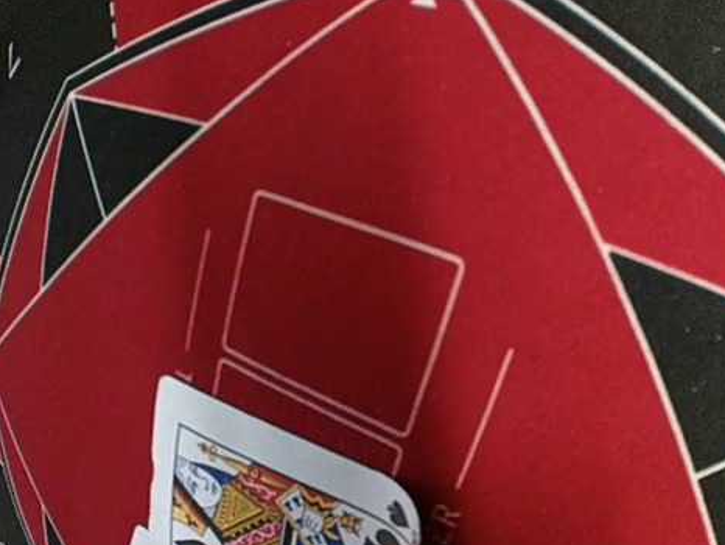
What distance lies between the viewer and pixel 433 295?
0.295ft

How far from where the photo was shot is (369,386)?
0.096 m

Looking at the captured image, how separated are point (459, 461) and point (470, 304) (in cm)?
2.9

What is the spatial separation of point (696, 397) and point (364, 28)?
88 mm

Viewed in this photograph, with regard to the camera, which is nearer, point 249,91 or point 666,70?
point 666,70

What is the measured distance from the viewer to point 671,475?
7.3 cm

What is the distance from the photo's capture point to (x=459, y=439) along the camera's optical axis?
0.090 meters

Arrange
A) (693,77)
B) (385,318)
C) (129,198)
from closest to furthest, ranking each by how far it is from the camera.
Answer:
1. (693,77)
2. (385,318)
3. (129,198)

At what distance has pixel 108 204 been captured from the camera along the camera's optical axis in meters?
0.125

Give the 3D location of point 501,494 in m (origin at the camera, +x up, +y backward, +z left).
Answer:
(-0.040, -0.087, -0.025)

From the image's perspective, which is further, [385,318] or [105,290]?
[105,290]

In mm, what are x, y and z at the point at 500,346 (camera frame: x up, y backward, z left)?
(-12, -85, -23)

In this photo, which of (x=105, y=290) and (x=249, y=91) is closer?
(x=249, y=91)

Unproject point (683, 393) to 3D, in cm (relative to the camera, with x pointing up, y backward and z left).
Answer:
(-1.9, -7.2, -5.2)

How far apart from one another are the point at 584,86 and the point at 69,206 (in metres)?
0.132

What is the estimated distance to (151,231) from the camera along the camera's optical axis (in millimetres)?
118

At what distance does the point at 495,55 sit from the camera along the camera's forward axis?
82 mm

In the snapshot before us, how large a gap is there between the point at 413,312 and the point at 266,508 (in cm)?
5.7

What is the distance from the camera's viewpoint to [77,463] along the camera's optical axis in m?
0.144

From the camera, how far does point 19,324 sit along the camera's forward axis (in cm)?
15.2

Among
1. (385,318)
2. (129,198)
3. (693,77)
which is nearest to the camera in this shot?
(693,77)

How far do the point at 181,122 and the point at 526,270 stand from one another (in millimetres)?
82

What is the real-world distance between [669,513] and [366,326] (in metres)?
0.065
